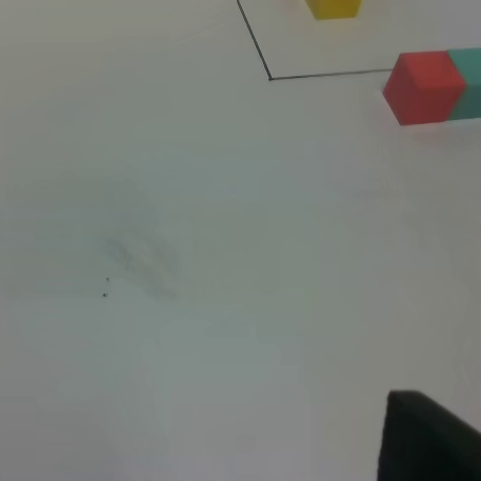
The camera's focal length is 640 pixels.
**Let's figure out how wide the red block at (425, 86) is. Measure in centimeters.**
About 6.1 centimeters, judging by the image.

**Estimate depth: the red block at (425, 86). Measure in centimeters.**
Its depth is about 47.7 centimeters.

